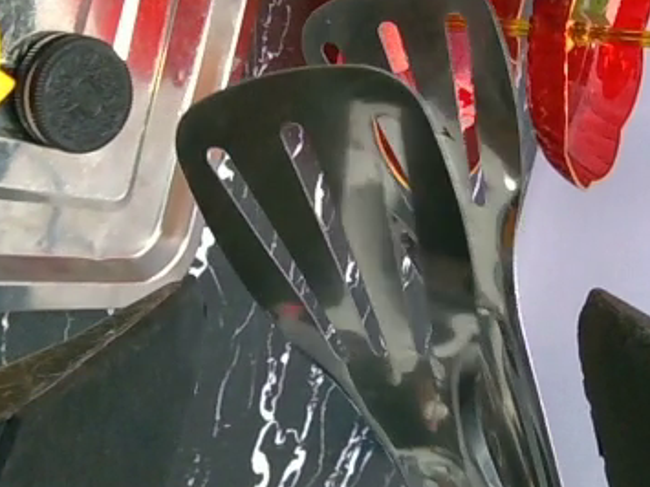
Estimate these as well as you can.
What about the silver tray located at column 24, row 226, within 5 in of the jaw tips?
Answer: no
